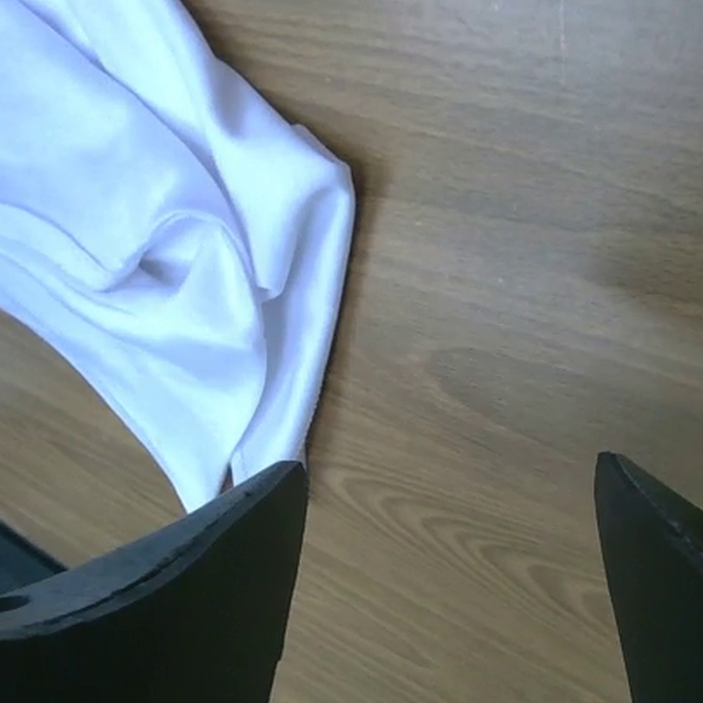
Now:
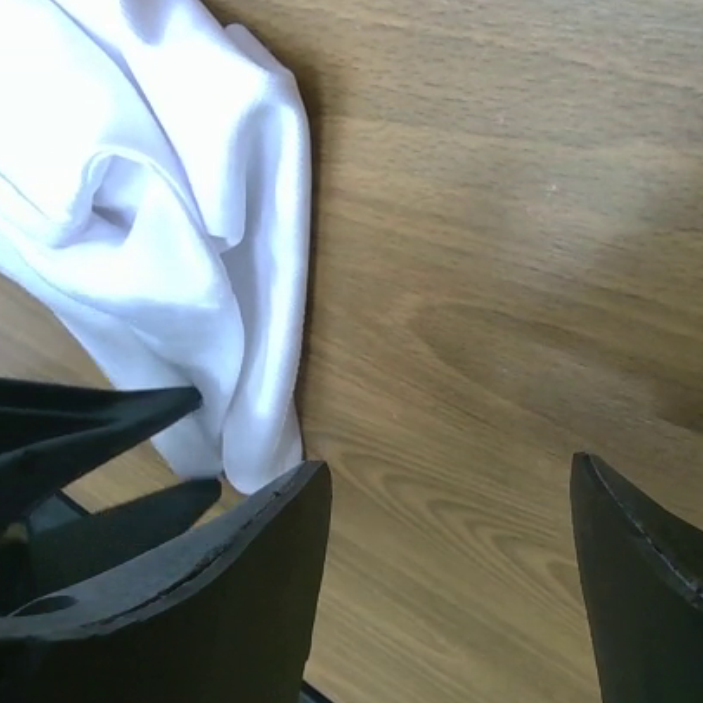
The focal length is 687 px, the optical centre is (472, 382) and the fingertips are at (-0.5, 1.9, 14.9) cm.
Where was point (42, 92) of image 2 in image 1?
[116, 165]
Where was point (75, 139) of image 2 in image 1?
[146, 204]
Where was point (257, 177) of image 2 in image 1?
[303, 242]
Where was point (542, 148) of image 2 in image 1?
[545, 230]
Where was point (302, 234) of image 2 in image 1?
[336, 289]
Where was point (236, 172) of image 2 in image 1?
[290, 237]
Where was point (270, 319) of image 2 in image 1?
[297, 360]
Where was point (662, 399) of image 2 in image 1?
[629, 421]
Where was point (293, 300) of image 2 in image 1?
[320, 344]
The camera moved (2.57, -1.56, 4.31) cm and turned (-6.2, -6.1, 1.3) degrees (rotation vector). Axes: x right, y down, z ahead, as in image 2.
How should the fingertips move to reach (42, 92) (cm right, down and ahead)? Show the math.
Same point in image 1: (116, 165)
Lens distortion: small
Corrected for the turn = (116, 165) rotated by (6.2, 6.1, -1.3) degrees = (187, 100)
Disparity in x = 187 - 42 = 145 px
Pixels from centre = 187 - 472 = -285 px
Depth = (focal length × move right - pixels from centre × move ahead) / disparity = (687 × 2.57 - (-285) × 4.31) / 145 = (1765.59 - (-1228.35)) / 145 = 2993.94 / 145 = 20.6 cm
Right of the camera ≈ -13.1 cm
Down from the camera ≈ -8.9 cm
From the fingertips = (right, down, depth) - fingertips = (-13.1, -8.9, 20.6) - (-0.5, 1.9, 14.9) = (-12.6, -10.8, 5.7) cm
Would the fingertips close on that exact spot? no
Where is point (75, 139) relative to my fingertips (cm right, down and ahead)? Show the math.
Same point in image 1: (146, 204)
Lens distortion: small
Corrected for the turn = (146, 204) rotated by (6.2, 6.1, -1.3) degrees = (218, 139)
Disparity in x = 218 - 75 = 143 px
Pixels from centre = 218 - 472 = -254 px
Depth = (focal length × move right - pixels from centre × move ahead) / disparity = (687 × 2.57 - (-254) × 4.31) / 143 = (1765.59 - (-1094.74)) / 143 = 2860.33 / 143 = 20.0 cm
Right of the camera ≈ -11.7 cm
Down from the camera ≈ -7.2 cm
From the fingertips = (right, down, depth) - fingertips = (-11.7, -7.2, 20.0) - (-0.5, 1.9, 14.9) = (-11.2, -9.1, 5.1) cm
Would the fingertips close on that exact spot? no
